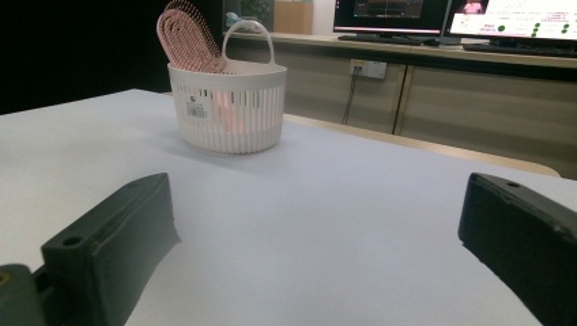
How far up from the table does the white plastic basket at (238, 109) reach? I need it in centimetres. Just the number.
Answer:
9.9
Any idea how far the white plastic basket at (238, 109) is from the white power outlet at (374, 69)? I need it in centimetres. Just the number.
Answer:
124.8
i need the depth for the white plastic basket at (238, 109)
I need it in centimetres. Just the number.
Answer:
34.7
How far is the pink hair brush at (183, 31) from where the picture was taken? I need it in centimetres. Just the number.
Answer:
39.5
